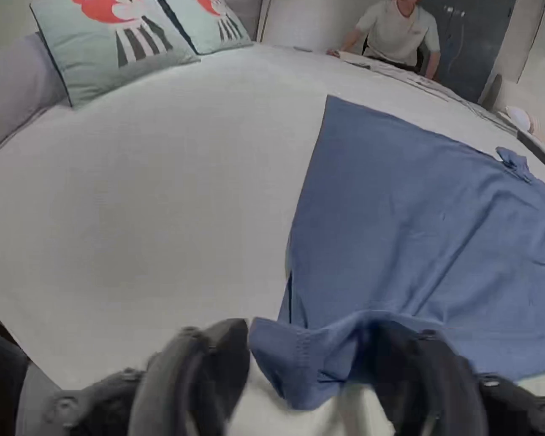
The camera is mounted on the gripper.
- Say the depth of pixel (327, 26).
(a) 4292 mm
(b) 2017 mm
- (b)
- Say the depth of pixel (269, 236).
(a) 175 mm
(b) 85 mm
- (a)
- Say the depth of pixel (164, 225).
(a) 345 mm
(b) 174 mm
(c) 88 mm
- (b)
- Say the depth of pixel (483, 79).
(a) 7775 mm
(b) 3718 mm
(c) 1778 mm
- (c)
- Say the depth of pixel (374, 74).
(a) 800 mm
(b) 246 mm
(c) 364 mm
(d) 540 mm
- (a)
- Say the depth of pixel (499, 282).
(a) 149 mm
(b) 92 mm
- (a)
